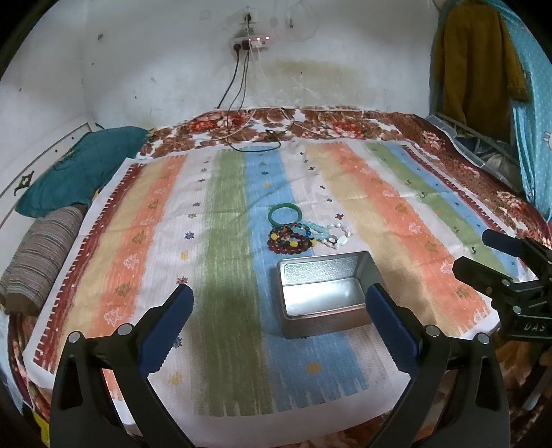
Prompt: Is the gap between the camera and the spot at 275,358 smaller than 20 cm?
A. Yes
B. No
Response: B

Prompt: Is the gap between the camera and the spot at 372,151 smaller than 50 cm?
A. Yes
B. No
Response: B

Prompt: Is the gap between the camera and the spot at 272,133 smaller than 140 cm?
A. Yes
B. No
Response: A

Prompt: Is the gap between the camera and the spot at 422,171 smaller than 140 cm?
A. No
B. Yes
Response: B

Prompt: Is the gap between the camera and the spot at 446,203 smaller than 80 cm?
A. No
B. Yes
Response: B

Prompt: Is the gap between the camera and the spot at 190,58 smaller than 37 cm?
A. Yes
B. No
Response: B

